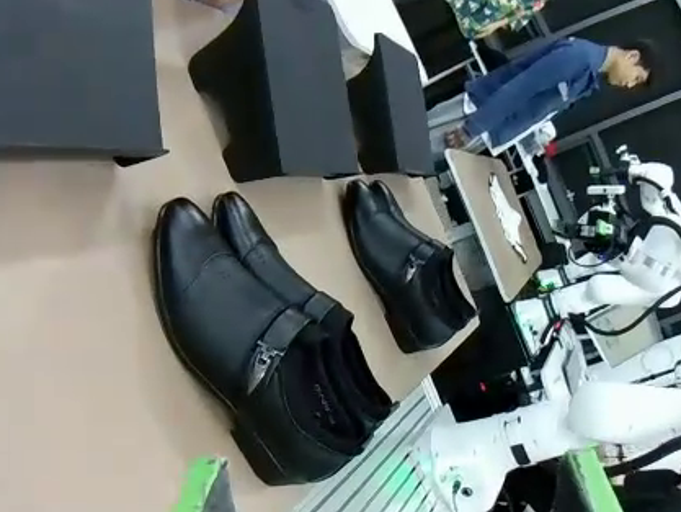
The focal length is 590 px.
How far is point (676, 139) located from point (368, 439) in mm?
4757

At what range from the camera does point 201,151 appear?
61.8 centimetres

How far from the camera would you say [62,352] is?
38.2 cm

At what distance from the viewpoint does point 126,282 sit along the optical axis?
461 mm

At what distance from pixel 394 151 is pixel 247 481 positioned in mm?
644

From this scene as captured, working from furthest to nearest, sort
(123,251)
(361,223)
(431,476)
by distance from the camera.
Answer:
(431,476)
(361,223)
(123,251)

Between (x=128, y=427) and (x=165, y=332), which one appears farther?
(x=165, y=332)

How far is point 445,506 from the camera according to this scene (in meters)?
1.041

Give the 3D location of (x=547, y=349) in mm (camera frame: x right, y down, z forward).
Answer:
(849, 377, 2307)

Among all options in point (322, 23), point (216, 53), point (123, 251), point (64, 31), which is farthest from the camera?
point (322, 23)

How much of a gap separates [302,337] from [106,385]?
0.537ft

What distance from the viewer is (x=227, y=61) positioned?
2.094ft

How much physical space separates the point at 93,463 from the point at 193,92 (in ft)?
1.399

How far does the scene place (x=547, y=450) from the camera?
39.28 inches

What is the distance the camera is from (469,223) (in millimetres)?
2109

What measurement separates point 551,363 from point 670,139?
9.962 ft

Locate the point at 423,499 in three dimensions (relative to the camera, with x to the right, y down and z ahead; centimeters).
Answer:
(14.8, 44.7, 101.9)

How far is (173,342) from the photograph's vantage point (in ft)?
1.569

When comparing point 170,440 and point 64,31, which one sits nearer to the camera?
point 64,31

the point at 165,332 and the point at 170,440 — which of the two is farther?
the point at 165,332

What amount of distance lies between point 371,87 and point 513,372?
1.516 meters

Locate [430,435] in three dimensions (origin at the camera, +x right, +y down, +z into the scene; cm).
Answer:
(17.1, 34.7, 110.1)

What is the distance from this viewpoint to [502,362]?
217.4 cm
